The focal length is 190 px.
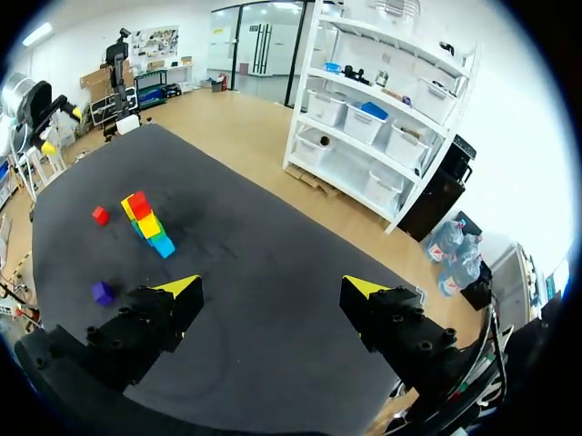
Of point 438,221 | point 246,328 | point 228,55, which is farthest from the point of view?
point 228,55

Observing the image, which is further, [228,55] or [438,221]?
[228,55]

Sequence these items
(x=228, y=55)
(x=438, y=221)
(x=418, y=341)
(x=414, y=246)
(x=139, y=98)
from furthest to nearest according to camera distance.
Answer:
1. (x=228, y=55)
2. (x=139, y=98)
3. (x=414, y=246)
4. (x=438, y=221)
5. (x=418, y=341)

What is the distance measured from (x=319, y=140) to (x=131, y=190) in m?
1.35

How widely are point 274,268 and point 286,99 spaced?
329.8cm

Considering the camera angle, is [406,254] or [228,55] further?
[228,55]

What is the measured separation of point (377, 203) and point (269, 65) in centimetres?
299.5

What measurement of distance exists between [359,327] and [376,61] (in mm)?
1815

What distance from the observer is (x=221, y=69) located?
305.9 cm

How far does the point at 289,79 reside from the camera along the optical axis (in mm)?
2641

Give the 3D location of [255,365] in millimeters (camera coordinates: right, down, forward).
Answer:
(-34, 226, 214)

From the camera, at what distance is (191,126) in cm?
210.1

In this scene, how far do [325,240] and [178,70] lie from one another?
419.3 cm

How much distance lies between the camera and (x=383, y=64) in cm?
105.4

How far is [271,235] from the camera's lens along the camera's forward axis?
381 millimetres

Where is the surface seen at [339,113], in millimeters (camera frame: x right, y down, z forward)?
(441, -719, 1217)

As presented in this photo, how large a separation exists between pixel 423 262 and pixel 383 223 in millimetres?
499

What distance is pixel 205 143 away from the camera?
1.88 m

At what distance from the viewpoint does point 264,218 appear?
0.41m

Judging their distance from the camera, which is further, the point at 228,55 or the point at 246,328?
the point at 228,55

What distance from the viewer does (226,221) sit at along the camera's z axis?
389 millimetres

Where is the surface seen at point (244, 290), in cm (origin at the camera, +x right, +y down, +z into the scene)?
(-5.8, 13.0, 29.8)

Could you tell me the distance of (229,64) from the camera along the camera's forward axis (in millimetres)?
2921
